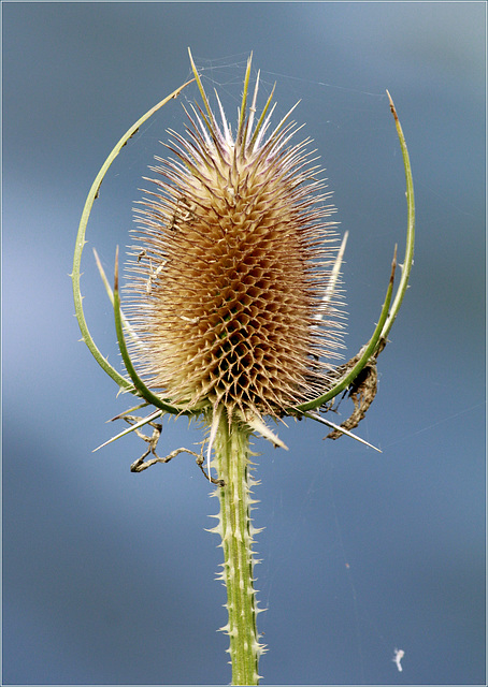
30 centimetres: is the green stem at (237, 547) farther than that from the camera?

no

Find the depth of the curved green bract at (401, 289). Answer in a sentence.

The range from the camera to the curved green bract at (401, 289) is 20.1 centimetres.

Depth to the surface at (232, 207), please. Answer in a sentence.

As far as I can tell, the surface at (232, 207) is 20.4 centimetres from the camera.

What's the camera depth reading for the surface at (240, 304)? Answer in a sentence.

From where the picture was taken, the surface at (240, 304) is about 20.6 centimetres away.

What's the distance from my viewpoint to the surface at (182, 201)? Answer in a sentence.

The photo places the surface at (182, 201) at a depth of 20.4 centimetres.

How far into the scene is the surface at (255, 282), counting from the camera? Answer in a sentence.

The camera sees the surface at (255, 282) at a depth of 20.6 centimetres.

